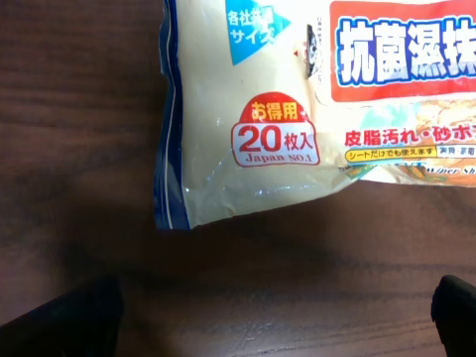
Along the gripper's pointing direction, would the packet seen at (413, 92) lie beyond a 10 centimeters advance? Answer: no
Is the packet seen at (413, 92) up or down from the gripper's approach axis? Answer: up
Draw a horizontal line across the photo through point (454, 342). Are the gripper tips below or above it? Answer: above
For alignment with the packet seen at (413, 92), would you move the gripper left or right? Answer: right
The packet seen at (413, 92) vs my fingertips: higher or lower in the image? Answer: higher
